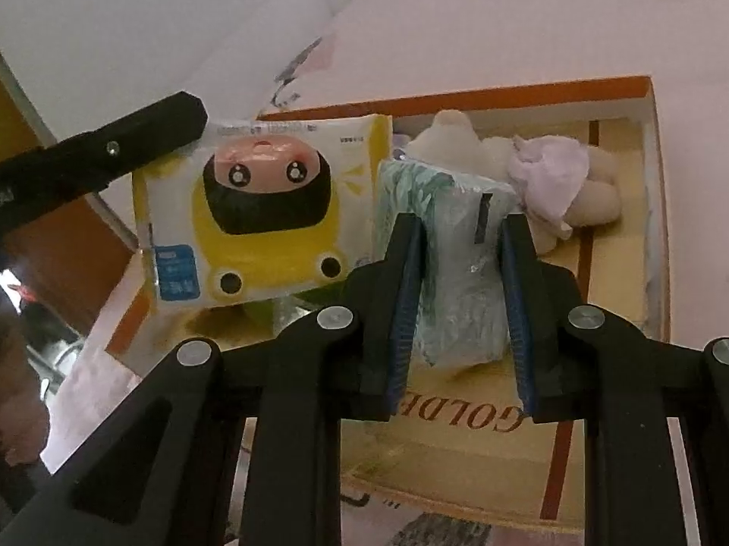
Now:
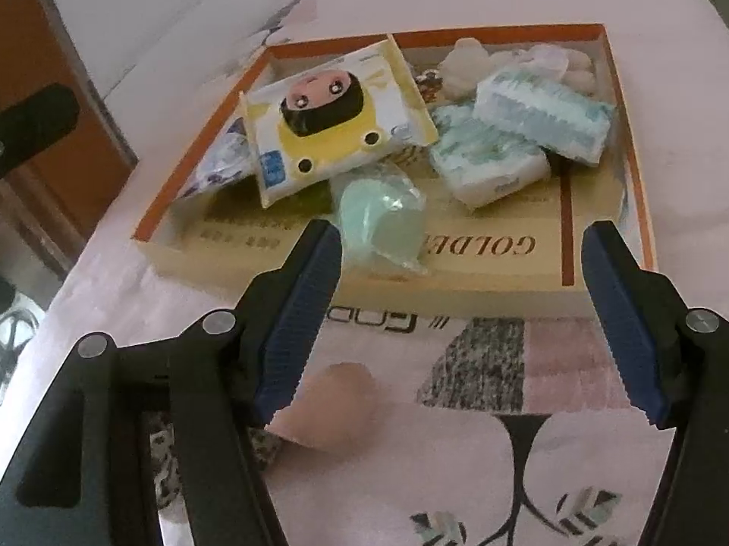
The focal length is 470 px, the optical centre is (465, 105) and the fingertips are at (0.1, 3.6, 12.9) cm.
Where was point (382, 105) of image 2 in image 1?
[351, 219]
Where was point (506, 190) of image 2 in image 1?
[486, 358]
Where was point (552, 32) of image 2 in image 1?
[584, 91]
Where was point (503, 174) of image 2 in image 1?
[482, 336]
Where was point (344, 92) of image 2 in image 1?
[306, 184]
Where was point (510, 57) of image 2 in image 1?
[509, 150]
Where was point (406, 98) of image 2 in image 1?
[378, 210]
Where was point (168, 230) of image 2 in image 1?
[147, 341]
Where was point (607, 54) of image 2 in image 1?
[654, 121]
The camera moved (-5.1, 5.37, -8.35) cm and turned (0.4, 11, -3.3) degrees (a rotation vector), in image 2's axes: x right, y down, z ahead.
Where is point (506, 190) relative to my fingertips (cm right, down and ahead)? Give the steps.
Same point in image 1: (486, 358)
Lens distortion: too large to triangulate
Depth ≈ 25.1 cm
Right of the camera = (x − centre x) × depth ÷ focal length = (506 − 465) × 25.1 ÷ 470 = 2.2 cm
Down from the camera = (y − centre y) × depth ÷ focal length = (190 − 105) × 25.1 ÷ 470 = 4.5 cm
Offset = (right, down, depth) − fingertips = (2.2, 4.5, 25.1) − (0.1, 3.6, 12.9) = (2.1, 0.9, 12.2) cm
Is that point where the fingertips would close? no
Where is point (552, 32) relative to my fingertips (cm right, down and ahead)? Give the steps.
Same point in image 1: (584, 91)
Lens distortion: small
Without the rotation = (584, 91) rotated by (-0.4, -11, 3.3) degrees = (492, 99)
Disparity in y = 99 − 32 = 67 px
Pixels from centre = 99 − 105 = -6 px
Depth = (focal length × move down − pixels from centre × move ahead) ÷ disparity = (470 × 5.37 − (-6) × (-8.35)) ÷ 67 = (2523.9 − 50.1) ÷ 67 = 2473.8 ÷ 67 = 36.9 cm
Right of the camera ≈ 7.0 cm
Down from the camera ≈ -5.8 cm
Offset = (right, down, depth) − fingertips = (7.0, -5.8, 36.9) − (0.1, 3.6, 12.9) = (6.9, -9.4, 24.0) cm
Is that point where the fingertips would close? no
